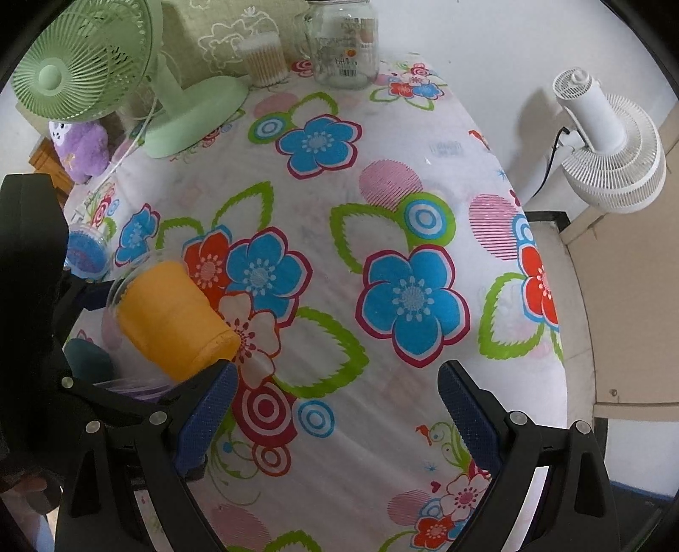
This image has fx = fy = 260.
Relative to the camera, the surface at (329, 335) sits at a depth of 175mm.
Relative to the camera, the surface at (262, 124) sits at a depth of 245mm.
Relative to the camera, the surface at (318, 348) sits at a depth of 173mm.
